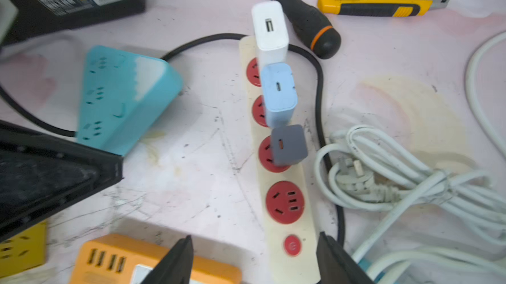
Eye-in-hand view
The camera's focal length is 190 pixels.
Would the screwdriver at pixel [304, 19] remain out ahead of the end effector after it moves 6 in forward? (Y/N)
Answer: Y.
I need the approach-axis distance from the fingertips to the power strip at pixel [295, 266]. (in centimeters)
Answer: Around 4.4 cm.
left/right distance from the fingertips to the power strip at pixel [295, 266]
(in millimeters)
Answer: 38 mm to the right.
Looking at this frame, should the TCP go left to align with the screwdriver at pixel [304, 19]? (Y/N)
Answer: N.
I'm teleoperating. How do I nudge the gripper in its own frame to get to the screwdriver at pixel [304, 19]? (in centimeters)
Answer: 6.1 cm to the right, 10.5 cm up, 20.7 cm forward.
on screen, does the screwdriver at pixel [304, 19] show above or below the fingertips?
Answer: Above.
